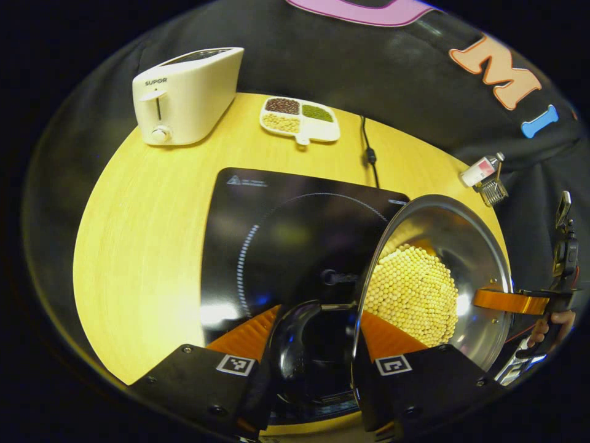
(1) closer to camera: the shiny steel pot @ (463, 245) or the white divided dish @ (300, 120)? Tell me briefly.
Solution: That would be the shiny steel pot.
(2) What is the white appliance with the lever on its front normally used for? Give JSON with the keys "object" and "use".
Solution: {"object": "toaster", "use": "toasting slices of bread"}
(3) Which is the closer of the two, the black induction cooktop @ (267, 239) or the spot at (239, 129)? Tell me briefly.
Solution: Closer: the black induction cooktop @ (267, 239)
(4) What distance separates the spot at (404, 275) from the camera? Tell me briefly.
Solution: Looks like 17.8 centimeters.
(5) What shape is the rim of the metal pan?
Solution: The rim of the metal pan is round.
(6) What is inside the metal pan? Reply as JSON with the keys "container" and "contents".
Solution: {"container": "metal pan", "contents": "many small, round, pale yellow pieces"}
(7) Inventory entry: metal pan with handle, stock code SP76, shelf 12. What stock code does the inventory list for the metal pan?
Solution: The metal pan's stock code is SP76.
